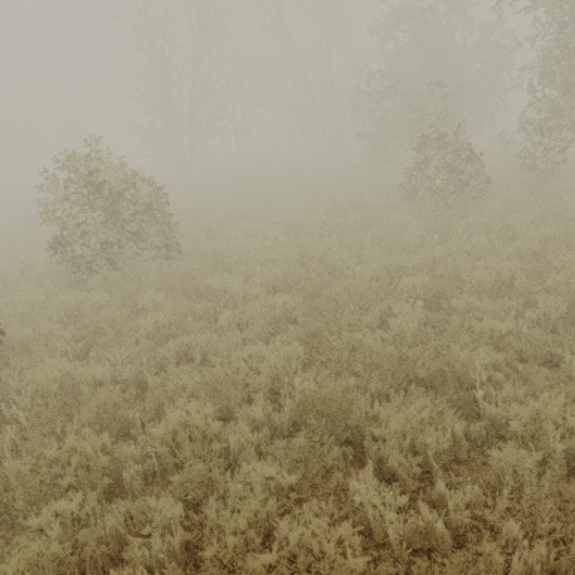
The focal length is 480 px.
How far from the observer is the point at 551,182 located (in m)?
14.2

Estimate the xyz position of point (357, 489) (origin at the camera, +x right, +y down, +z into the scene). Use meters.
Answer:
(0.55, 1.60, 3.62)

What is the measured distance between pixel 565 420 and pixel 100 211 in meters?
8.95

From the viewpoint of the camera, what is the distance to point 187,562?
3420 millimetres

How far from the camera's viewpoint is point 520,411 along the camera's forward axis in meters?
3.88

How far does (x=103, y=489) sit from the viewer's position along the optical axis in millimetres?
4097

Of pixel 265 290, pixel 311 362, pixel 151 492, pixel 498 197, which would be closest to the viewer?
pixel 151 492

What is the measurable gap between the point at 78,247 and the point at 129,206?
1379 millimetres

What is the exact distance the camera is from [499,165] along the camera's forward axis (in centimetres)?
1906

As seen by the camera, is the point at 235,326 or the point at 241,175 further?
the point at 241,175

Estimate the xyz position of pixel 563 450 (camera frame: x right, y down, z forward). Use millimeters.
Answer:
(2284, 1362, 3934)

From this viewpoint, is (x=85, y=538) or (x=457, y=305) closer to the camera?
(x=85, y=538)

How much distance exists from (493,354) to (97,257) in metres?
7.77

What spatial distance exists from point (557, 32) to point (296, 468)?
45.4 ft

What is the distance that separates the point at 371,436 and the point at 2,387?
4.79m

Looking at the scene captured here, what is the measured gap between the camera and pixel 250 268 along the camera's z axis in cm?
989

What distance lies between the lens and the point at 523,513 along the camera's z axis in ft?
10.9

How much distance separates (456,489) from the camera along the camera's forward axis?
3.92 meters

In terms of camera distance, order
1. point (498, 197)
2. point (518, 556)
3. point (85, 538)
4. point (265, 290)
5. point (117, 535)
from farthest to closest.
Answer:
point (498, 197) > point (265, 290) > point (117, 535) > point (85, 538) > point (518, 556)

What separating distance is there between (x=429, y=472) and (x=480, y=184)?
1065 cm

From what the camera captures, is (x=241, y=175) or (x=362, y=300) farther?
(x=241, y=175)
